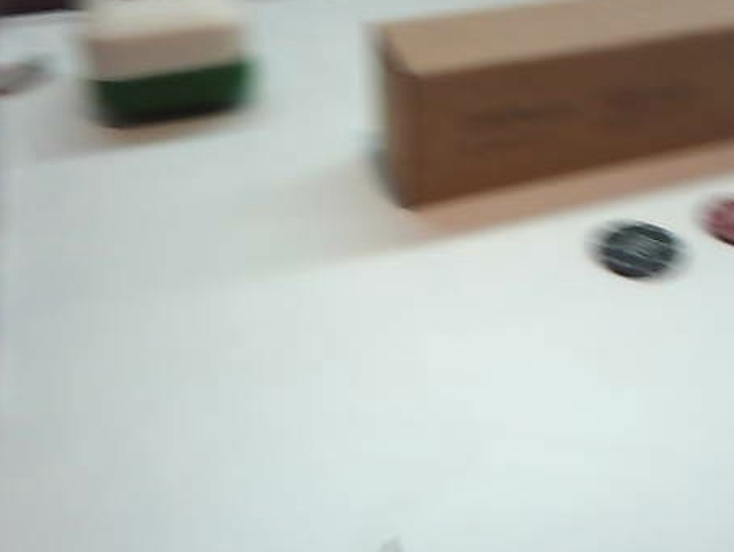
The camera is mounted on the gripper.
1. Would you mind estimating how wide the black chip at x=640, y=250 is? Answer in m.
0.034 m
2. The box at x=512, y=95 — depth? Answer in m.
0.329 m
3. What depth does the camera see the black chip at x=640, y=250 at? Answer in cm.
32.5 cm
